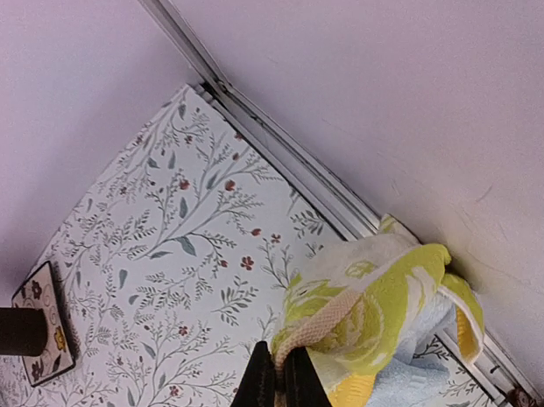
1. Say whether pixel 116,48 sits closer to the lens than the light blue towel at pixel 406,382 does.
No.
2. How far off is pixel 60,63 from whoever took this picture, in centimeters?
About 30.5cm.
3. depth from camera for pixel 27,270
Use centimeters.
About 49.0cm.
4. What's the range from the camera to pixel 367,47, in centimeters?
About 11.7cm.
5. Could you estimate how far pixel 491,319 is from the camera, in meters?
About 0.239m.
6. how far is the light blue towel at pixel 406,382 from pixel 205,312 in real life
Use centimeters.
About 24.6cm.
